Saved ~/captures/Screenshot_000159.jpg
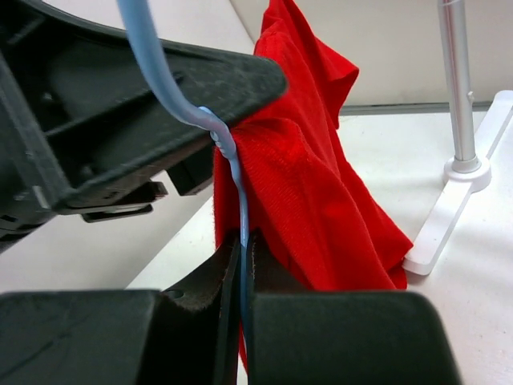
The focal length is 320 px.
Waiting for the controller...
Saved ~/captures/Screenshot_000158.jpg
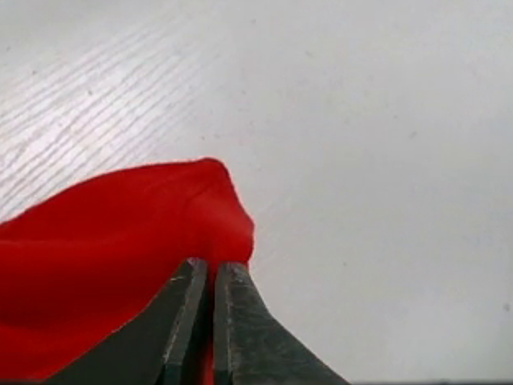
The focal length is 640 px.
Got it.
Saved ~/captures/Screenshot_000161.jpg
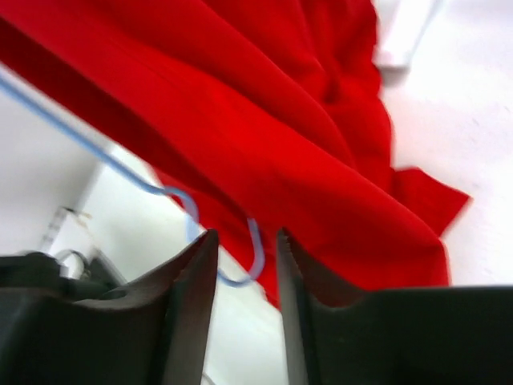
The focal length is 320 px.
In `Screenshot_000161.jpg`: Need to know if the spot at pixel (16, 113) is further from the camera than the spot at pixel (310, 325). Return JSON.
{"result": true}
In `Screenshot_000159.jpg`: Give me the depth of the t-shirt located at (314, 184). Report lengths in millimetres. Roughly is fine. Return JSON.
{"result_mm": 129}
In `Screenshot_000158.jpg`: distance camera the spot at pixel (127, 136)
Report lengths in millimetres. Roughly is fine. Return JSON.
{"result_mm": 316}
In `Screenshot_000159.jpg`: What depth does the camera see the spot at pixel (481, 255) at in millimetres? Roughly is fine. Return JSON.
{"result_mm": 372}
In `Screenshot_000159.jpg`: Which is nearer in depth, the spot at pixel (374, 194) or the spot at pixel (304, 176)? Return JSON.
{"result": "spot at pixel (304, 176)"}
